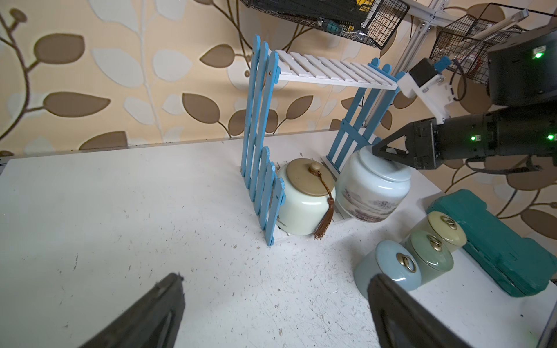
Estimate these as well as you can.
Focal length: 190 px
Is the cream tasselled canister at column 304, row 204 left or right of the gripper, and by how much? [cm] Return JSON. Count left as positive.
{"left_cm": -4.7}
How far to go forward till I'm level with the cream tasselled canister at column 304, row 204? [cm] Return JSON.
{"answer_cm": 22.6}
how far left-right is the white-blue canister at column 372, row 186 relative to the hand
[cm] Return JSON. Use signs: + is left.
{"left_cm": -16.8}
